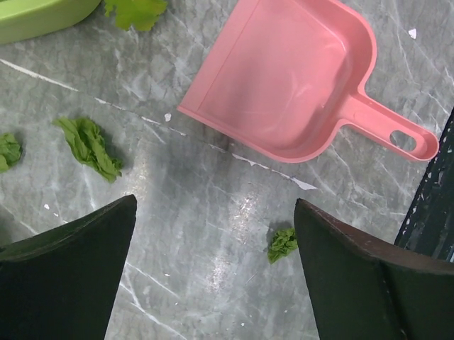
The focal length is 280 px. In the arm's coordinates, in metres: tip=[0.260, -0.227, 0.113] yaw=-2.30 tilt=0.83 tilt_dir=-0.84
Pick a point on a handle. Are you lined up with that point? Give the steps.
Handle: at (362, 112)
Spot straight below the gripper: (207, 184)
Error right in the image ≈ 0.128 m
Error up in the image ≈ 0.064 m
Image right, in the arm's axes = (cos(yaw), sin(yaw)) = (cos(-2.30), sin(-2.30)) = (-0.666, -0.746)
Image up, in the arm's axes = (-sin(yaw), cos(yaw)) = (0.746, -0.666)
Move = error right × image right + error up × image up = 0.128 × (-0.666, -0.746) + 0.064 × (0.746, -0.666) = (-0.038, -0.138) m
New position = tip + move = (0.260, -0.227) + (-0.038, -0.138) = (0.222, -0.365) m
Length of the move = √((-0.038)² + (-0.138)²) = 0.143 m
Lined up (within 0.02 m)? 0.143 ≥ 0.02, so no
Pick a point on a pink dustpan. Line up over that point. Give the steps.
Pink dustpan: at (279, 81)
Spot straight below the gripper: (207, 184)
Error right in the image ≈ 0.064 m
Error up in the image ≈ 0.093 m
Image right, in the arm's axes = (cos(yaw), sin(yaw)) = (cos(-2.30), sin(-2.30)) = (-0.666, -0.746)
Image up, in the arm's axes = (-sin(yaw), cos(yaw)) = (0.746, -0.666)
Move = error right × image right + error up × image up = 0.064 × (-0.666, -0.746) + 0.093 × (0.746, -0.666) = (0.027, -0.110) m
New position = tip + move = (0.260, -0.227) + (0.027, -0.110) = (0.287, -0.337) m
Length of the move = √(0.027² + (-0.110)²) = 0.113 m
Lined up before moving (within 0.02 m)? 0.113 ≥ 0.02, so no
